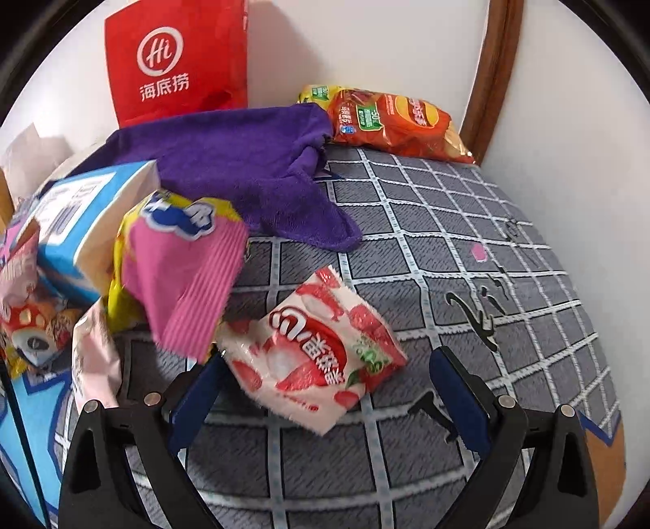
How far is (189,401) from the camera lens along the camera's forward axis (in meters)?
0.069

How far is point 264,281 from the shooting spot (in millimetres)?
142

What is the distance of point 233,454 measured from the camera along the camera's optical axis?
8.1 centimetres

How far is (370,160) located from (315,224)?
0.476 feet

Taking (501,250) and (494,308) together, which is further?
(501,250)

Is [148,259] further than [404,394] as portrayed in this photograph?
No

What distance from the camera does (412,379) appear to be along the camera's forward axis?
0.362 feet

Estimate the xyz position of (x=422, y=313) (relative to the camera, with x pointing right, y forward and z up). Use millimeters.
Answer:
(53, 135, -21)

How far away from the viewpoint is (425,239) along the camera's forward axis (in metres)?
0.176

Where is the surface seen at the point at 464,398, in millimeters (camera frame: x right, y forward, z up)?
(49, 73, -44)

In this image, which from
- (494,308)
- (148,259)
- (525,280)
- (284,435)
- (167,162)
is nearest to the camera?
(148,259)

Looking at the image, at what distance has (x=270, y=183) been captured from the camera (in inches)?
5.72

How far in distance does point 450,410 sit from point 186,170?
0.951 ft

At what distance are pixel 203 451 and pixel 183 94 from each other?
42.0 cm

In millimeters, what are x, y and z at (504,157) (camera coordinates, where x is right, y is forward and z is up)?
(359, 378, 245)

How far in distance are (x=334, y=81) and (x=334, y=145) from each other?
236mm

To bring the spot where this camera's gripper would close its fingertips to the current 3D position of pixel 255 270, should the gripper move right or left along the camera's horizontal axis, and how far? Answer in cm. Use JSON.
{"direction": "left", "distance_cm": 4.6}

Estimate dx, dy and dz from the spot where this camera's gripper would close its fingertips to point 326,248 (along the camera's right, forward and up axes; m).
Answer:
(-0.003, 0.031, 0.055)

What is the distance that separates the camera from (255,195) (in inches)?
5.74

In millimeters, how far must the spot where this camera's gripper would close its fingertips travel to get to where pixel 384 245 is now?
78

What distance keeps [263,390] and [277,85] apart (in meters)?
0.491

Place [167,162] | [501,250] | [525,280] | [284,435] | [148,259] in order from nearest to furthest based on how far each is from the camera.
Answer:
[148,259] → [284,435] → [525,280] → [501,250] → [167,162]

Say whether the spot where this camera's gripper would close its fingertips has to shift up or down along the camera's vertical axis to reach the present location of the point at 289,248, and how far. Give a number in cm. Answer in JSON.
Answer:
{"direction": "up", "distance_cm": 5.5}

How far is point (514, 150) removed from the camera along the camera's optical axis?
13.59 inches

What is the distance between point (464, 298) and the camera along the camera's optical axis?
0.145m

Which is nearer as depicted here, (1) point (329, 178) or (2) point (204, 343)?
(2) point (204, 343)

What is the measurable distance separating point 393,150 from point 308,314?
0.253 meters
